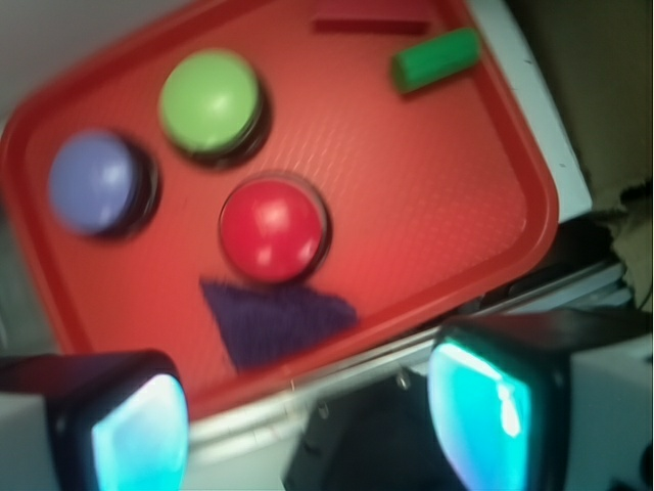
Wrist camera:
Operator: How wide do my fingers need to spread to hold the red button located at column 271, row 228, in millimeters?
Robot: 80
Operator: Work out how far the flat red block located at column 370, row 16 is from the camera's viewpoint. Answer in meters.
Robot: 0.256
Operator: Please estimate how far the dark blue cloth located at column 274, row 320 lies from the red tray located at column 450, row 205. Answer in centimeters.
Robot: 16.3
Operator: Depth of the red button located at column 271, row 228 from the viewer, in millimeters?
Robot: 236
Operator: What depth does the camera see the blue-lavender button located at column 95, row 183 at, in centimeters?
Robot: 24.8
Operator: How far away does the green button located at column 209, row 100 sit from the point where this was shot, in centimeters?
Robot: 24.1
